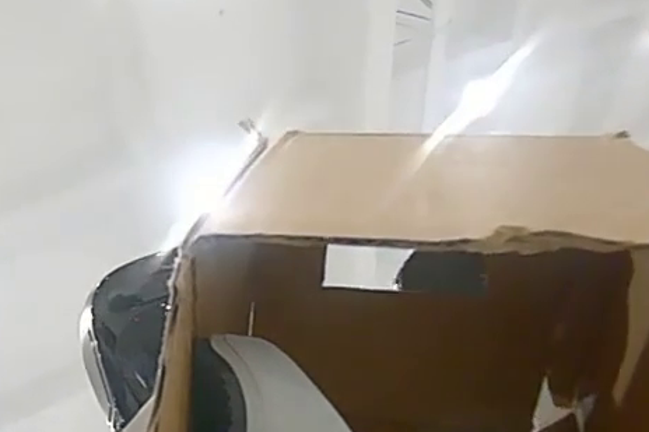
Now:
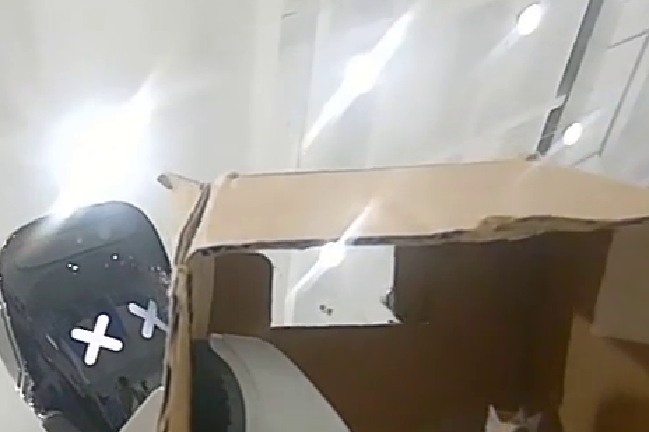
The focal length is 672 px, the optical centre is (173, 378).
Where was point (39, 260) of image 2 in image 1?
[134, 300]
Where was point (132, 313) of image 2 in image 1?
hidden
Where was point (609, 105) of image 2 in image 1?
out of view
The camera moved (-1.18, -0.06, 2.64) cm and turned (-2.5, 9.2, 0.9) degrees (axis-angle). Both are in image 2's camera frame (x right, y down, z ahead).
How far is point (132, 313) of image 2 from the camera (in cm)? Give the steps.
Match in image 1: hidden, so can't triangulate
Depth by eye: about 53.9 cm
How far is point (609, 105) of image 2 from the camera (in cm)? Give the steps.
Match in image 1: out of view, so can't triangulate
Depth by eye: about 546.1 cm
